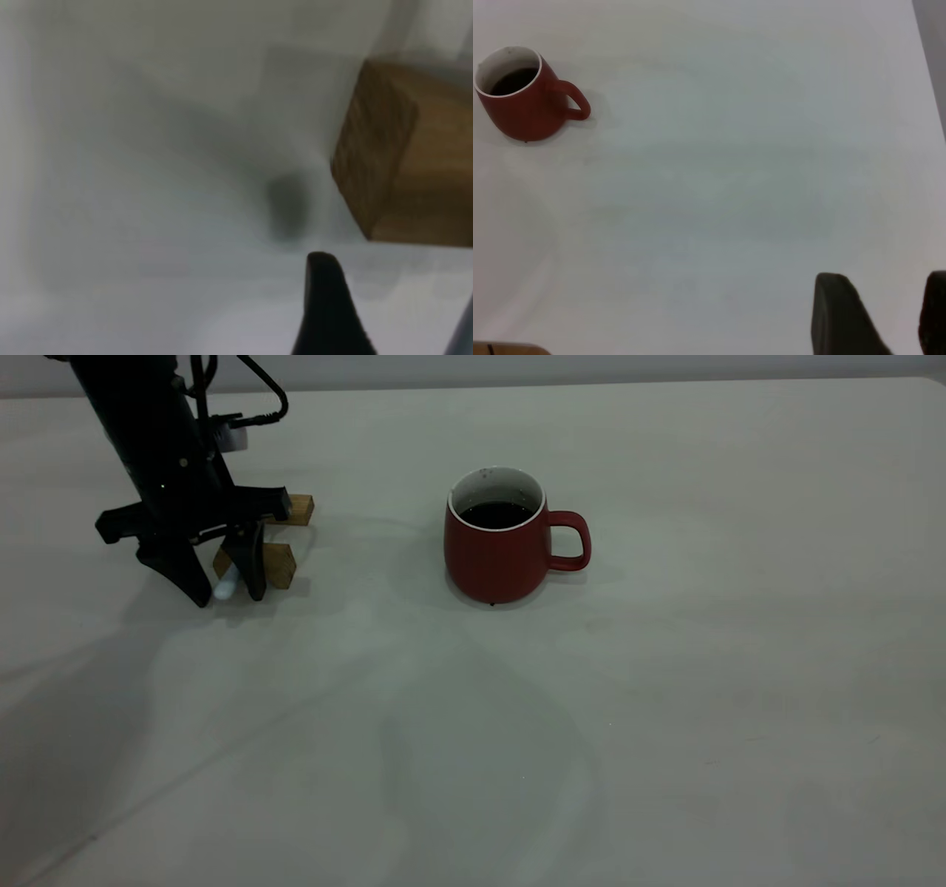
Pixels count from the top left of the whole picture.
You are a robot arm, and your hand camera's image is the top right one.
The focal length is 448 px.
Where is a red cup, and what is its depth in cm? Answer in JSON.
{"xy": [525, 111], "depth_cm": 51.2}
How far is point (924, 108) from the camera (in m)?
0.579
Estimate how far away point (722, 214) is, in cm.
51.4
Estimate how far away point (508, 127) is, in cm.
53.4
